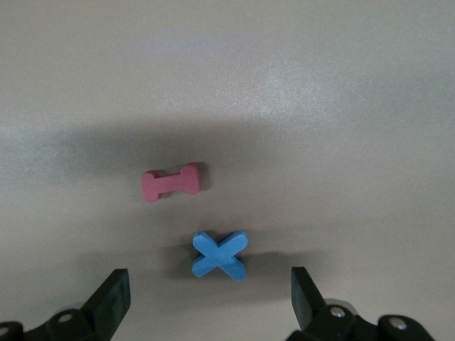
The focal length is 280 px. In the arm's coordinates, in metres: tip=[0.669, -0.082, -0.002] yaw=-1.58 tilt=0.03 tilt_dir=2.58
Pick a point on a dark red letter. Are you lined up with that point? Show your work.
Dark red letter: at (170, 183)
Where the gripper would land: (210, 271)
Offset right in the image: about -0.021 m
Offset up in the image: about 0.055 m
Image right, in the arm's axes = (cos(yaw), sin(yaw)) = (cos(-1.58), sin(-1.58)) = (-0.009, -1.000)
Image up, in the arm's axes = (-sin(yaw), cos(yaw)) = (1.000, -0.009)
Move = offset right * image right + offset up * image up = -0.021 * (-0.009, -1.000) + 0.055 * (1.000, -0.009) = (0.055, 0.021) m
New position = tip + move = (0.669, -0.082) + (0.055, 0.021) = (0.724, -0.061) m
Distance to move = sqrt(0.055^2 + 0.021^2) = 0.059 m
Lined up (within 0.02 m)? 0.059 >= 0.02, so no
